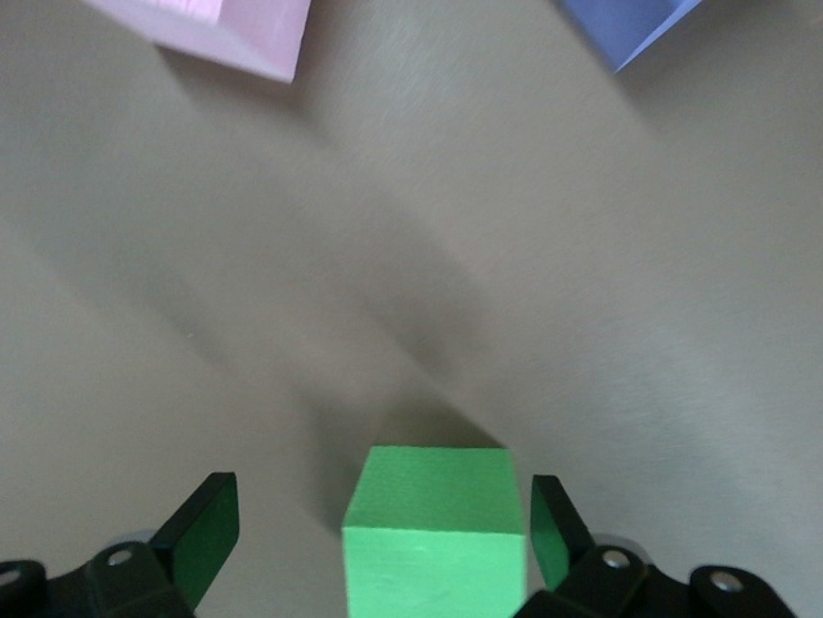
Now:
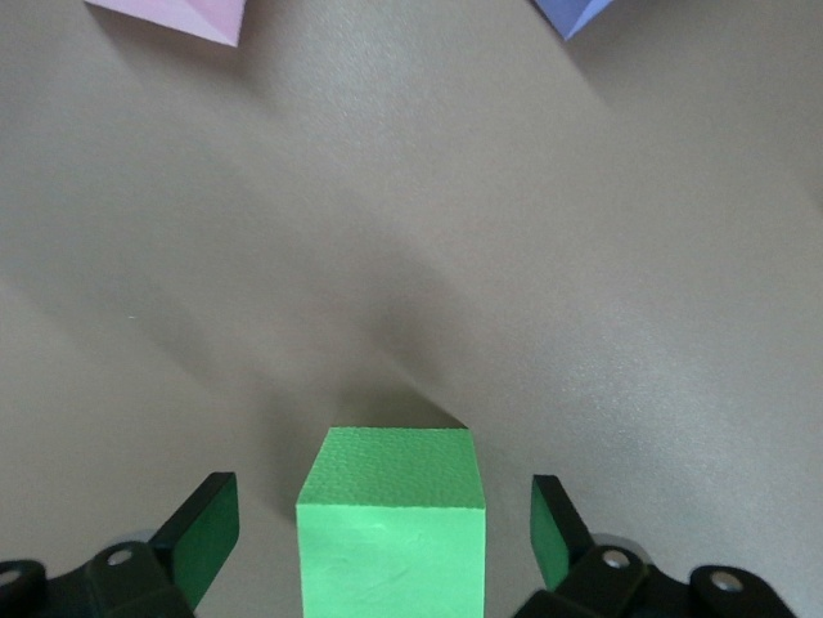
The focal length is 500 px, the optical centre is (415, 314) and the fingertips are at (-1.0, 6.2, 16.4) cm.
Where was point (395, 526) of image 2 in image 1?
[437, 549]
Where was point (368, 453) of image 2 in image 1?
[410, 474]
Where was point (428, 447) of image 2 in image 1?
[469, 468]
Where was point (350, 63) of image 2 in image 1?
[401, 96]
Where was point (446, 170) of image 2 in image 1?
[493, 199]
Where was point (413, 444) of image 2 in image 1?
[454, 465]
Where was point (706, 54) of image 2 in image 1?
[759, 85]
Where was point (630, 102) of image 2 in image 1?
[680, 132]
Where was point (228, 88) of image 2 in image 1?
[284, 121]
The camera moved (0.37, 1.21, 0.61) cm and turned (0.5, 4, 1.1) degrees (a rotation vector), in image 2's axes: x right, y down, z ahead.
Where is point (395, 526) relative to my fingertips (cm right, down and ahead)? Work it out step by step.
Match in image 1: (437, 549)
Lens distortion: small
Without the rotation = (437, 549) rotated by (-0.5, -4, -1.1) degrees = (407, 554)
Parallax in y = 554 - 526 = 28 px
Pixels from centre = 554 - 314 = 240 px
Depth = (focal length * move down - pixels from centre * move ahead) / parallax = (500 * 1.21 - 240 * 0.61) / 28 = (605 - 146.4) / 28 = 458.6 / 28 = 16.4 cm
Right of the camera = (x - centre x) * depth / focal length = (395 - 415) * 16.4 / 500 = -0.7 cm
Down from the camera = (y - centre y) * depth / focal length = (526 - 314) * 16.4 / 500 = 7.0 cm
Offset = (right, down, depth) - fingertips = (-0.7, 7.0, 16.4) - (-1.0, 6.2, 16.4) = (0.3, 0.8, 0.0) cm
Between the fingers? yes
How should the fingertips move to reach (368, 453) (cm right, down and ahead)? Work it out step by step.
Match in image 1: (410, 474)
Lens distortion: small
Without the rotation = (410, 474) rotated by (-0.5, -4, -1.1) degrees = (378, 480)
Parallax in y = 480 - 453 = 27 px
Pixels from centre = 480 - 314 = 166 px
Depth = (focal length * move down - pixels from centre * move ahead) / parallax = (500 * 1.21 - 166 * 0.61) / 27 = (605 - 101.26) / 27 = 503.74 / 27 = 18.7 cm
Right of the camera = (x - centre x) * depth / focal length = (368 - 415) * 18.7 / 500 = -1.8 cm
Down from the camera = (y - centre y) * depth / focal length = (453 - 314) * 18.7 / 500 = 5.2 cm
Offset = (right, down, depth) - fingertips = (-1.8, 5.2, 18.7) - (-1.0, 6.2, 16.4) = (-0.8, -1.0, 2.3) cm
Between the fingers? no
